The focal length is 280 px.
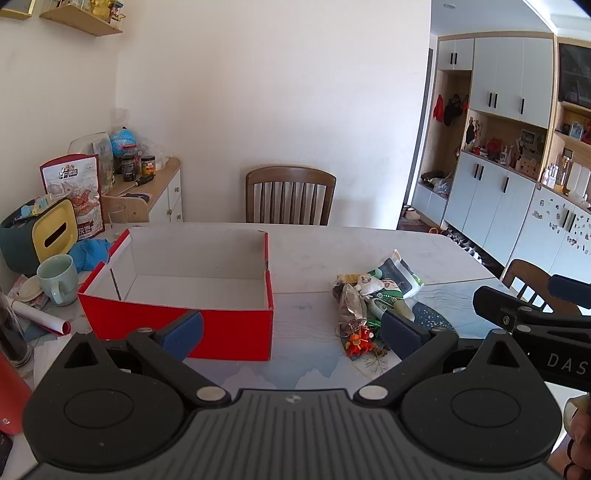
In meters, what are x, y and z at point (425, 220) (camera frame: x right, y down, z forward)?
(1.576, -0.306, 3.010)

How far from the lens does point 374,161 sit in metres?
1.46

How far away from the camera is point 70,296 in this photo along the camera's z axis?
1.299 feet

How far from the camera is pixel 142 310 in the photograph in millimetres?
307

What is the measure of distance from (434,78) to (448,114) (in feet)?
1.54

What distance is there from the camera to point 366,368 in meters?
0.39

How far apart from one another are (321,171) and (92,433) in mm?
1377

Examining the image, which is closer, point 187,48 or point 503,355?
point 503,355

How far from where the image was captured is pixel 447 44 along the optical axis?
7.020 feet

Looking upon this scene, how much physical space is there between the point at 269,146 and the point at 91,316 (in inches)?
46.41

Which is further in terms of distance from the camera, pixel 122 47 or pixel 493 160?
pixel 493 160

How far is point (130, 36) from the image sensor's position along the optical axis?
2.823ft

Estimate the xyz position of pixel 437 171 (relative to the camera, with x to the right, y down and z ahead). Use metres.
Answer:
(1.813, -0.939, 3.043)

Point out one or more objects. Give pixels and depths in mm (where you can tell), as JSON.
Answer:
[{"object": "green-and-white pouch", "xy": [401, 275], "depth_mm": 547}, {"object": "red cardboard box", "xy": [231, 332], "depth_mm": 344}, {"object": "yellow-fronted tissue holder", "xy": [54, 231]}, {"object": "blue cloth", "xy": [91, 253], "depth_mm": 498}, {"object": "orange toy charm", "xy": [360, 342], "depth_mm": 411}, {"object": "wooden chair", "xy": [295, 196], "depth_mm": 1403}]

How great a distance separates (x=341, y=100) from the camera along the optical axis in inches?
49.53

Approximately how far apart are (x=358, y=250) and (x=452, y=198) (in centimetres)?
245.0

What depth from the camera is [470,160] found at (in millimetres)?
2236

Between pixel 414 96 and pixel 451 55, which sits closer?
pixel 414 96
